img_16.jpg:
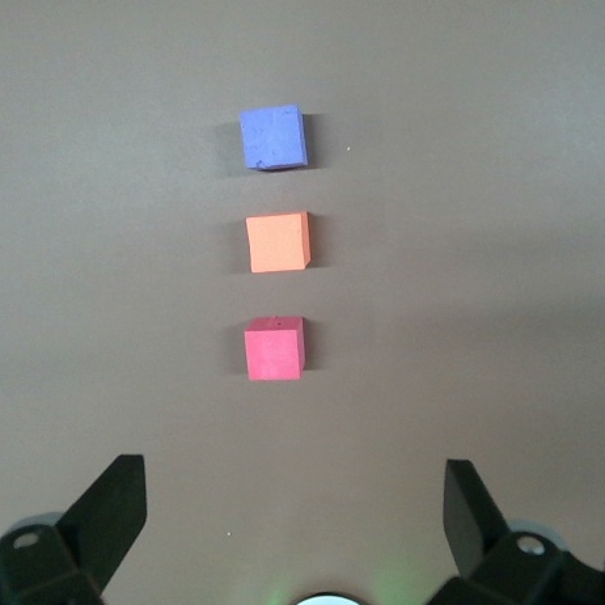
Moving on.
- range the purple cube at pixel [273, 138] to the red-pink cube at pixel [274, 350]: 23.2 cm
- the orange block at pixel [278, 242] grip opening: 6.6 cm
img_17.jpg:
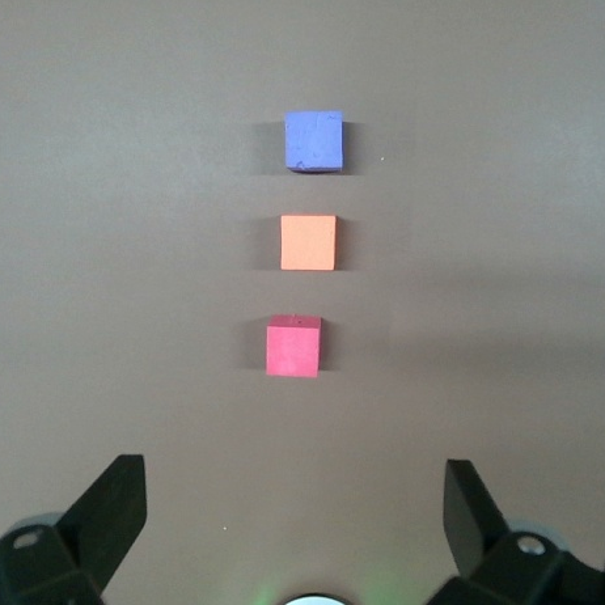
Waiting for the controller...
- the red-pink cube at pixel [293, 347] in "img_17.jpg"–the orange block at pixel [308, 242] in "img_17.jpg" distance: 12.3 cm
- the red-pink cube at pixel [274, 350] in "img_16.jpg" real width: 6.7 cm
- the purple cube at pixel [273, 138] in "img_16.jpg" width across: 6.5 cm
